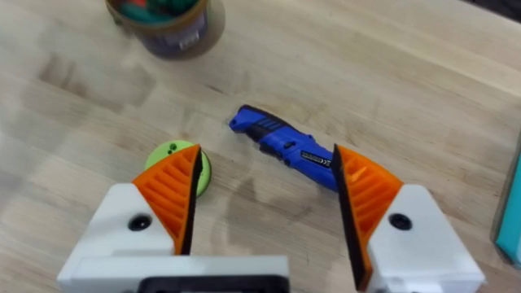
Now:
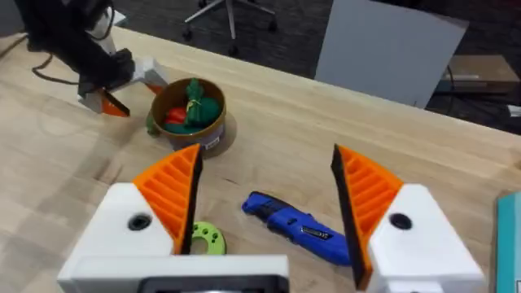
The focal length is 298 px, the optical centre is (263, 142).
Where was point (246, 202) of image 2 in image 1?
[234, 118]
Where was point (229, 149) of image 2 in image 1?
[215, 45]
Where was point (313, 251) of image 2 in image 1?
[311, 177]
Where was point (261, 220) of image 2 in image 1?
[253, 139]
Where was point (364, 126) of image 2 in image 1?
[388, 23]
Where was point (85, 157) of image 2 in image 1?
[22, 49]
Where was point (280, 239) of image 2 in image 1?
[273, 161]
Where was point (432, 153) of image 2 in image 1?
[465, 63]
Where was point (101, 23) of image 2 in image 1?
out of view
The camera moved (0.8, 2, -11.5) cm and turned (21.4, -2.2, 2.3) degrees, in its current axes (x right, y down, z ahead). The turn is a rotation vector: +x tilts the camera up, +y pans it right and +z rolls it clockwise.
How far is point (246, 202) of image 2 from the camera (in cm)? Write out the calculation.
Match in image 1: (234, 118)
Lens distortion: small
Corrected for the turn = (234, 118) rotated by (-21.4, 2.2, -2.3) degrees = (246, 233)
Disparity in y = 233 − 202 = 31 px
Pixels from centre = 233 − 142 = 91 px
Depth = (focal length × move down − pixels from centre × move ahead) / disparity = (298 × 2 − 91 × (-11.5)) / 31 = (596 − (-1046.5)) / 31 = 1642.5 / 31 = 53.0 cm
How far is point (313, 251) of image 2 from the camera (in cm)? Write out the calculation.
Match in image 1: (311, 177)
Lens distortion: small
Corrected for the turn = (311, 177) rotated by (-21.4, 2.2, -2.3) degrees = (334, 299)
Disparity in y = 299 − 251 = 48 px
Pixels from centre = 299 − 142 = 157 px
Depth = (focal length × move down − pixels from centre × move ahead) / disparity = (298 × 2 − 157 × (-11.5)) / 48 = (596 − (-1805.5)) / 48 = 2401.5 / 48 = 50.0 cm
